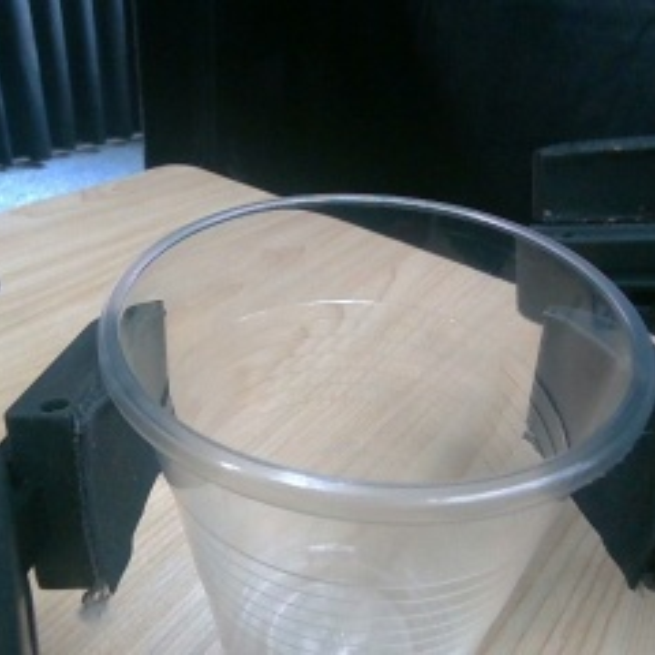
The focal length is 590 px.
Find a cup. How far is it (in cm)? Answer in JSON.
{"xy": [388, 386], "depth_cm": 14.8}
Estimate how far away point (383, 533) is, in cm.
6.5
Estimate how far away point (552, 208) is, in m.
0.194
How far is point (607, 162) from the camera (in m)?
0.182
